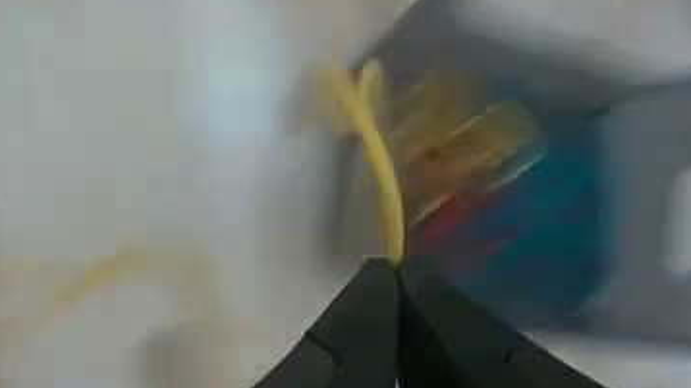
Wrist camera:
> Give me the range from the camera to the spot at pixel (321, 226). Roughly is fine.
32 cm.
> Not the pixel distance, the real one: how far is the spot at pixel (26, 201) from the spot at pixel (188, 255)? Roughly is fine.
7 cm.
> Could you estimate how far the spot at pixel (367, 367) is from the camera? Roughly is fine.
7 cm.
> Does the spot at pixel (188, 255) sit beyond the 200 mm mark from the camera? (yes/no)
Yes.
